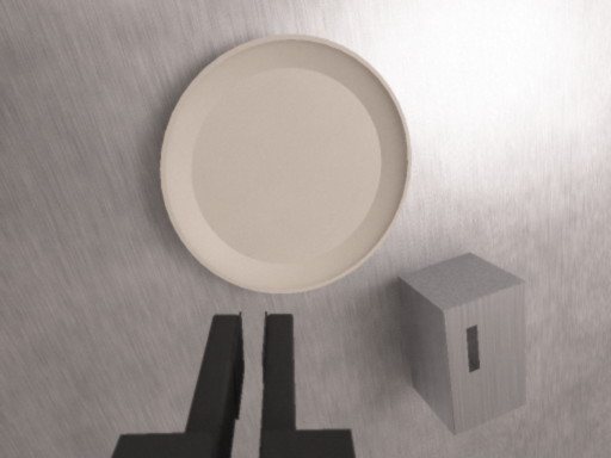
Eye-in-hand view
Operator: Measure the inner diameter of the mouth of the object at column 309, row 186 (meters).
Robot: 0.14
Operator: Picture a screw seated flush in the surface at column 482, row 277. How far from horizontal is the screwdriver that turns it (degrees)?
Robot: 0
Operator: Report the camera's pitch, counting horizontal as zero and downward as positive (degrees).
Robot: 65
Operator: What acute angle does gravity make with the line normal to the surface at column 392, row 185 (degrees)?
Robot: 31
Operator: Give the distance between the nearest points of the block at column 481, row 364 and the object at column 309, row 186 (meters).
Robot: 0.03
